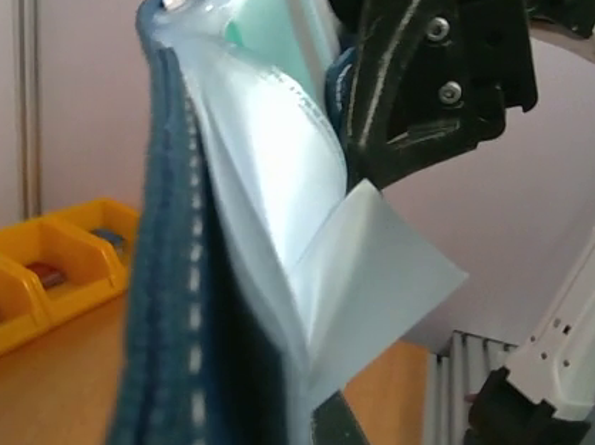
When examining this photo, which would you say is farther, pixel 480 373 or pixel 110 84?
pixel 110 84

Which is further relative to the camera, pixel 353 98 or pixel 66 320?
pixel 66 320

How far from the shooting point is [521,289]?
0.797 metres

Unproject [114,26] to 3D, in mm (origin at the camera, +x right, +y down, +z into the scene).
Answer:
(-270, -290, 796)

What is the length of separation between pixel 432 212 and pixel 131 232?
18.40 inches

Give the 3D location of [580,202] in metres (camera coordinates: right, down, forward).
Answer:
(0.364, -0.026, 0.732)

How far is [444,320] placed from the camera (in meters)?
0.840

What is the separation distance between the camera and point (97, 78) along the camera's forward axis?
833 millimetres

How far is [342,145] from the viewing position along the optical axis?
0.134m

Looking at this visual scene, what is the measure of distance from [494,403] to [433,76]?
0.407 m

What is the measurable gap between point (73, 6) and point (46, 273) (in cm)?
39.8

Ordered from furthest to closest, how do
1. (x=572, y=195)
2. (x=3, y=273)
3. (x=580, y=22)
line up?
(x=572, y=195) → (x=3, y=273) → (x=580, y=22)

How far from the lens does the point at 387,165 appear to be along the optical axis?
143 mm

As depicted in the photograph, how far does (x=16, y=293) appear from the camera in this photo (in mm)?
660

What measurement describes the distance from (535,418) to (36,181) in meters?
0.811

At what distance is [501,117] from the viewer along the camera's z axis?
192 mm

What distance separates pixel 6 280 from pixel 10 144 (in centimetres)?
29.6

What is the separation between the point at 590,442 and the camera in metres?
0.670

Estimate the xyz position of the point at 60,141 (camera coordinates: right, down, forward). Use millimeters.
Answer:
(-388, -133, 888)

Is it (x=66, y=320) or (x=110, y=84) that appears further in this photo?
(x=110, y=84)

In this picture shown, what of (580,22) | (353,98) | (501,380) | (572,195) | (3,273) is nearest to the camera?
(353,98)

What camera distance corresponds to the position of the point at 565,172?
0.721 meters

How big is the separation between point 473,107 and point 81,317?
0.668 m
